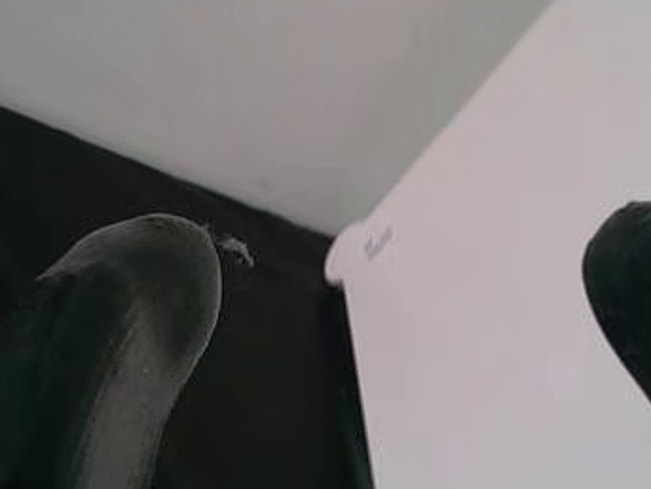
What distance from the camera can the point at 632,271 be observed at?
90mm

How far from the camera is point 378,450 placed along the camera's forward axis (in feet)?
1.557

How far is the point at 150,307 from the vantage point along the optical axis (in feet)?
0.259

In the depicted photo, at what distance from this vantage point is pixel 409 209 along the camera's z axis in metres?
0.586

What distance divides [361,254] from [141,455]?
1.766ft

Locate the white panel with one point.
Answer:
(585,237)

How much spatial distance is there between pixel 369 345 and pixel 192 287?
0.464 metres

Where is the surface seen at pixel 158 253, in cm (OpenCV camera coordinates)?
(-1.8, 0.1, 8.6)

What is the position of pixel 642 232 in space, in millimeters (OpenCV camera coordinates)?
(38, -2, 91)

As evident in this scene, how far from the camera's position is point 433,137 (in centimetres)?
58.2

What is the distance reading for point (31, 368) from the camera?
2.56 inches

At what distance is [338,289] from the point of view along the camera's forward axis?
0.614 metres

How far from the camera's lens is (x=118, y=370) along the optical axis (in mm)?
70
